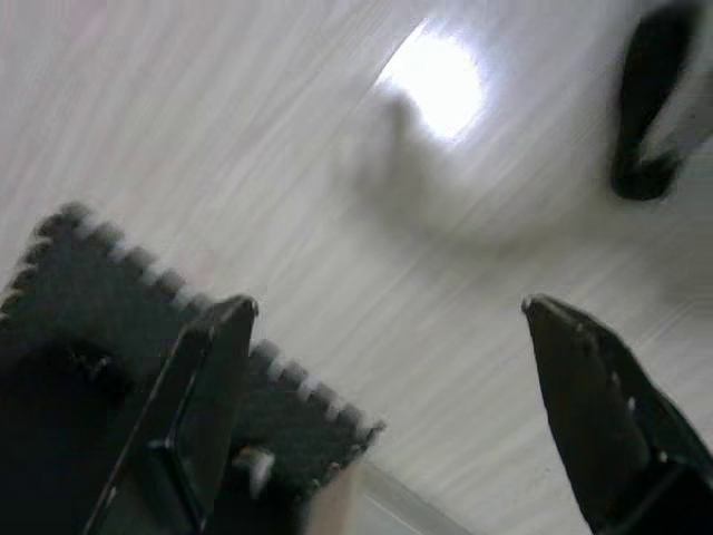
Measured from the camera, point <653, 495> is 66mm away.
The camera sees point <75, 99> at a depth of 565mm.
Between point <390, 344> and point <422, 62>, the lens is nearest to point <422, 62>.
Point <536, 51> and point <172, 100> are 422mm apart.
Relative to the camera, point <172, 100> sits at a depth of 549mm.
